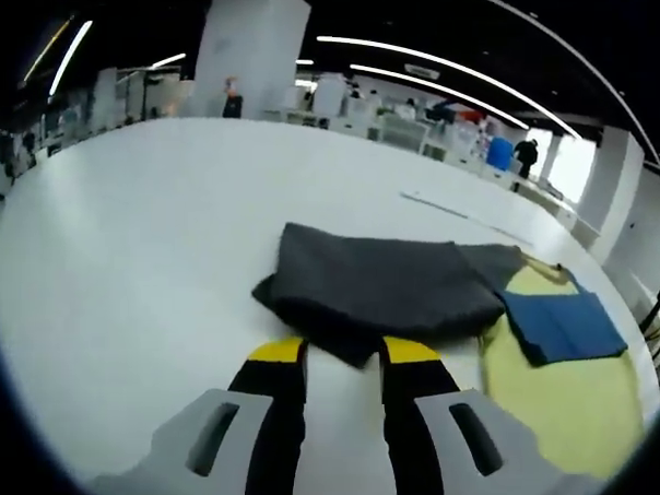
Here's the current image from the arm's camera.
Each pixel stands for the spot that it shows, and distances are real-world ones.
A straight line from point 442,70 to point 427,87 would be 0.723 m long.
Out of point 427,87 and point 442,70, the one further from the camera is point 427,87.
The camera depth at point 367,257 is 0.194 m.
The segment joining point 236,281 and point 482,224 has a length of 0.392 m.
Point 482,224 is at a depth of 0.347 m.
